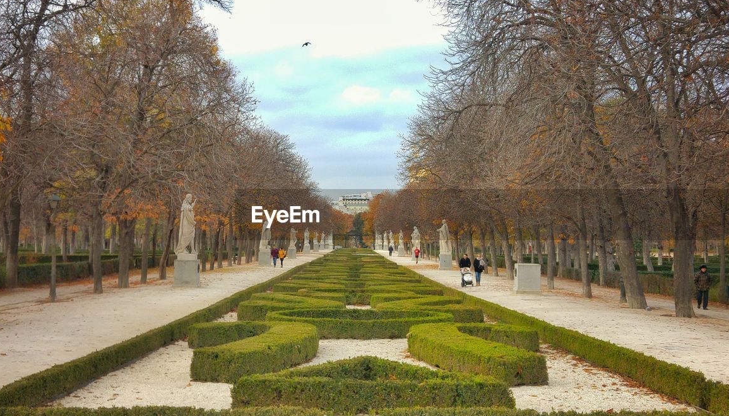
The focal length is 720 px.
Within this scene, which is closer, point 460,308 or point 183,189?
point 460,308

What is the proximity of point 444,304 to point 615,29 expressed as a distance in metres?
8.07

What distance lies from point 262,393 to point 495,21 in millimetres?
10555

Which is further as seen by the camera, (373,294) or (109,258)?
(109,258)

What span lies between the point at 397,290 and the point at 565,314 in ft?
18.4

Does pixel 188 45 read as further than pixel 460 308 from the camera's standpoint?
Yes

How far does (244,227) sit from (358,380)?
4447cm

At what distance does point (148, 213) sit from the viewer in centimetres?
2863

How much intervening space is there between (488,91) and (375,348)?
23.0 feet

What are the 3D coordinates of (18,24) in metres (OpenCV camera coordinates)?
(-8.72, -4.64, 18.22)

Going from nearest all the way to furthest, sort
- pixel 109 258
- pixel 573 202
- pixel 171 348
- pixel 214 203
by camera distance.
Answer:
pixel 171 348, pixel 573 202, pixel 214 203, pixel 109 258

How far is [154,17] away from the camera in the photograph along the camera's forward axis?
81.6ft

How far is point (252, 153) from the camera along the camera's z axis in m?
39.1

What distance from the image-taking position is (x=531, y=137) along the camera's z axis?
17.8m

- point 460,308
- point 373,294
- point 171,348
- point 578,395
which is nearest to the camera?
point 578,395

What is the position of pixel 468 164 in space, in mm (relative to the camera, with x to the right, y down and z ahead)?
(4003, -1696, 28112)

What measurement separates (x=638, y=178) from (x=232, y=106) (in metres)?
13.3

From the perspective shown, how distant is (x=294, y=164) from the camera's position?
5841 centimetres

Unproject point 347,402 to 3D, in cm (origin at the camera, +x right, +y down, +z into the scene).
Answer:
(-20, 224, 831)

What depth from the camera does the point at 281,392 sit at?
27.0ft

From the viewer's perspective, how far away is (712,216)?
111 feet

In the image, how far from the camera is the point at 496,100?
59.4 feet

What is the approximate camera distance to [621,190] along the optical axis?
71.2ft
